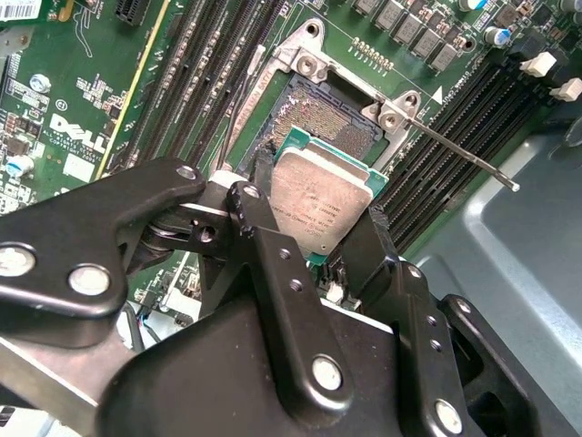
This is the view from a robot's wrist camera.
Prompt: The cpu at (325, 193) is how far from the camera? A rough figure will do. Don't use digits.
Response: one hundred forty-three millimetres

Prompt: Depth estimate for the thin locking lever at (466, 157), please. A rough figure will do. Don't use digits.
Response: one hundred seventy-two millimetres

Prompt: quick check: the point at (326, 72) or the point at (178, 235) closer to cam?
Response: the point at (178, 235)

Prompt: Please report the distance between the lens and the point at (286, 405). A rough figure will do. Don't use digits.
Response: fifty-nine millimetres

